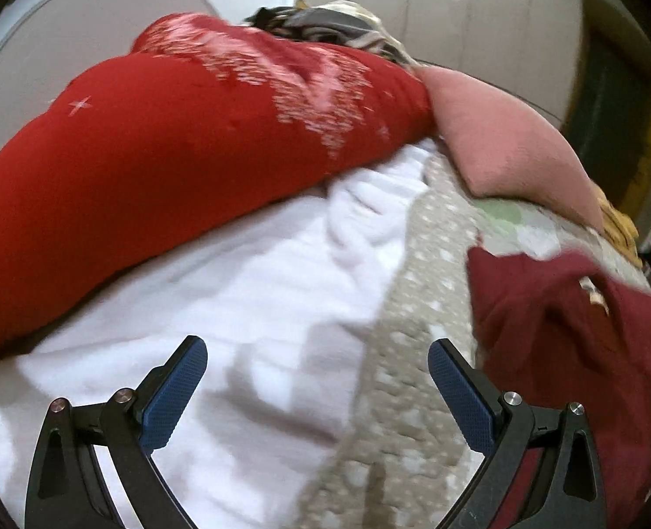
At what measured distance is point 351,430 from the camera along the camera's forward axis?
0.131 metres

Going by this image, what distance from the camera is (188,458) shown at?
0.363 feet

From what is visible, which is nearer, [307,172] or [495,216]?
[307,172]

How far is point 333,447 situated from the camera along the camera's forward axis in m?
0.124

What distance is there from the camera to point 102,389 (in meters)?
0.113

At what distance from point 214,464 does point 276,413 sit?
0.166 feet

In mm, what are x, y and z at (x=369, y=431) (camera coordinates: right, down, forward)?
(26, 95, 132)

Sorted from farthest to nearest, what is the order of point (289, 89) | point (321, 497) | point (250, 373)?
1. point (289, 89)
2. point (250, 373)
3. point (321, 497)

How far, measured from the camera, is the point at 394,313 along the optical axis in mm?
193

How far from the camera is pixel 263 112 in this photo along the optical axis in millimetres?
194

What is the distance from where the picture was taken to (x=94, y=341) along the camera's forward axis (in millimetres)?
137

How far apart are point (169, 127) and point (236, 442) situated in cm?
20.4

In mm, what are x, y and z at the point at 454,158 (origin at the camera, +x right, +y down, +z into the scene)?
(219, -180, 394)

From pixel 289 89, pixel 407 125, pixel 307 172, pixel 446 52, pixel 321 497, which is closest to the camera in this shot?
pixel 321 497

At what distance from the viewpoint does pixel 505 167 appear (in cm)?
30.9

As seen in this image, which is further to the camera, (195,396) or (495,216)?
(495,216)

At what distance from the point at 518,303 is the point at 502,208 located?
23.1 centimetres

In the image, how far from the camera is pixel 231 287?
206 millimetres

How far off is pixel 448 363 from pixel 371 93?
375 mm

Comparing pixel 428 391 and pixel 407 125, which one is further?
pixel 407 125

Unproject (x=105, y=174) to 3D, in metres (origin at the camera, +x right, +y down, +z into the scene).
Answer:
(-0.136, -0.057, 0.119)

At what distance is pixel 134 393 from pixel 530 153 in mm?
504

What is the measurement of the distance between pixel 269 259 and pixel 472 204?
0.286 metres
